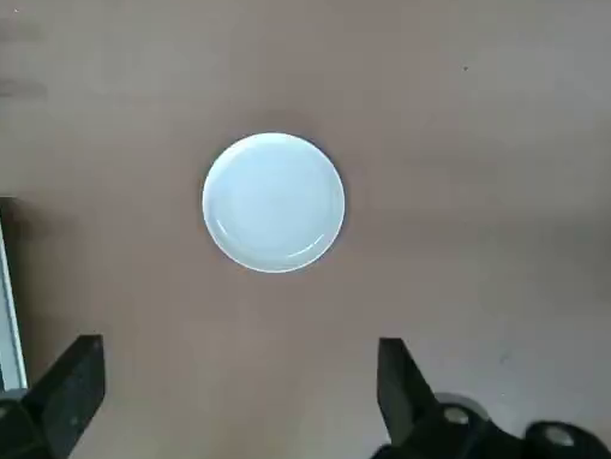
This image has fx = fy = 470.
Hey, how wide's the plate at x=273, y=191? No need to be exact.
19 cm.

